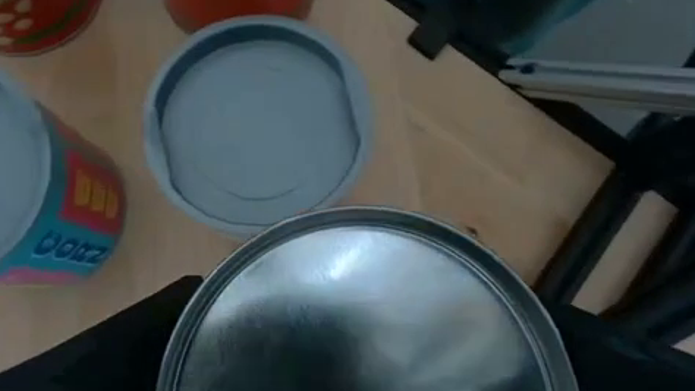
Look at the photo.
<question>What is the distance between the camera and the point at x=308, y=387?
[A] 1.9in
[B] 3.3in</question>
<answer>B</answer>
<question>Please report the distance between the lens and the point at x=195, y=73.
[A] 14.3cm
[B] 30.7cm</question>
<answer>A</answer>
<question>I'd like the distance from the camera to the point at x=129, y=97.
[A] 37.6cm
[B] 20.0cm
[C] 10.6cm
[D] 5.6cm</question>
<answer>B</answer>
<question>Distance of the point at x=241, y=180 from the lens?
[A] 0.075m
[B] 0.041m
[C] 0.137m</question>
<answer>C</answer>
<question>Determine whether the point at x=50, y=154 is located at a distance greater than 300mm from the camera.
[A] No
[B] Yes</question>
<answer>A</answer>
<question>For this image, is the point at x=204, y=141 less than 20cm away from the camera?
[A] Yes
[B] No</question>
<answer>A</answer>
